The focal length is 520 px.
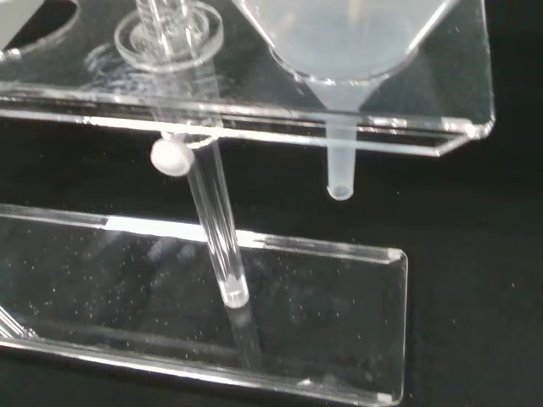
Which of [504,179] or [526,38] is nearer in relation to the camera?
[504,179]

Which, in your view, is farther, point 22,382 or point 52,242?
point 52,242

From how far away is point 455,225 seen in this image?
34.3 cm

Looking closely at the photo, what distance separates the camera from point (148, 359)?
11.62 inches

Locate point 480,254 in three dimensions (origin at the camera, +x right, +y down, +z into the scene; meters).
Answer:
(0.130, 0.032, 0.328)

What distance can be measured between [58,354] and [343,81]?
0.243 metres

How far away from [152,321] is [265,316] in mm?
67

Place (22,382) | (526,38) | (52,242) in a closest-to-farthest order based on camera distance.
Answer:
(22,382), (52,242), (526,38)

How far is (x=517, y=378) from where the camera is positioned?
0.912 ft

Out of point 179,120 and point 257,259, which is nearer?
point 179,120

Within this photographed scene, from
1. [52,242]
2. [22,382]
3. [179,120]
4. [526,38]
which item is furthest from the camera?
[526,38]

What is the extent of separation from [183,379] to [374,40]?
217 millimetres

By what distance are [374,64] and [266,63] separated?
1.31 inches

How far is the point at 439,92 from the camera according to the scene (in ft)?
0.479

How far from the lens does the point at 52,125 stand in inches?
16.98

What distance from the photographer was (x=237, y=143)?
405mm

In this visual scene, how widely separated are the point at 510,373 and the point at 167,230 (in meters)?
0.224

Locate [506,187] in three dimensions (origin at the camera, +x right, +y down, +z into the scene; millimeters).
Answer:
(161, -11, 361)

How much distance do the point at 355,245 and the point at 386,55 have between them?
0.667 ft

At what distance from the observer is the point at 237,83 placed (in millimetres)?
155

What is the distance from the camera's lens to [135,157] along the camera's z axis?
0.401m

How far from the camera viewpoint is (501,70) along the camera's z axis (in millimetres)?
443

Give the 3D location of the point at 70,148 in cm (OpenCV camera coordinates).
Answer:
(-16.0, -4.4, 41.2)
